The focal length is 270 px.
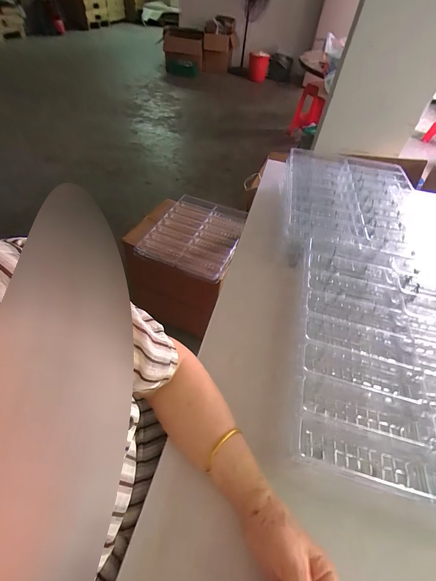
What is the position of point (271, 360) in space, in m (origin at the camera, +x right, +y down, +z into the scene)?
(0.100, 0.131, 0.509)

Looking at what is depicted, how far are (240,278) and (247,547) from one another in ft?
1.557

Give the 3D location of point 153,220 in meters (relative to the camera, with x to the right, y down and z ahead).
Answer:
(-0.274, -0.298, 1.154)

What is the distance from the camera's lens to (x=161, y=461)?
1.289 feet

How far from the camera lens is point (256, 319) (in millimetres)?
563

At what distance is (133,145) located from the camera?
253.7 centimetres

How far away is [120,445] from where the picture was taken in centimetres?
26.4

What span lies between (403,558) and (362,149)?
225.7 cm

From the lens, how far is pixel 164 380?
0.374 metres

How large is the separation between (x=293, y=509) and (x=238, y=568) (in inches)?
4.03

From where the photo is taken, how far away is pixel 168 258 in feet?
3.316

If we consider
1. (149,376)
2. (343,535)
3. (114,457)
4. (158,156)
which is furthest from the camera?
(158,156)

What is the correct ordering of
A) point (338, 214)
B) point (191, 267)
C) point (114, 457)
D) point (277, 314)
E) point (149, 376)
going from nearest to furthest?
1. point (114, 457)
2. point (149, 376)
3. point (277, 314)
4. point (338, 214)
5. point (191, 267)

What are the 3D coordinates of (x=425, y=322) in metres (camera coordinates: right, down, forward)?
(0.359, 0.055, 0.467)

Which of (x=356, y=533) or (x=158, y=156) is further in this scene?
(x=158, y=156)

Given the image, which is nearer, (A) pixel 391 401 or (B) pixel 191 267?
(A) pixel 391 401

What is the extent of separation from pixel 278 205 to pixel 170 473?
64.0cm

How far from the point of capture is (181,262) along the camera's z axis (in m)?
0.993

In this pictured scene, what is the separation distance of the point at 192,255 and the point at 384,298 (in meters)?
0.687

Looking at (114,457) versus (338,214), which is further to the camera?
(338,214)

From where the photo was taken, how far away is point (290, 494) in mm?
390

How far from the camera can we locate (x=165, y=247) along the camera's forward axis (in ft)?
3.416

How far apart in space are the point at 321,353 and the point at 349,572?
0.263 m
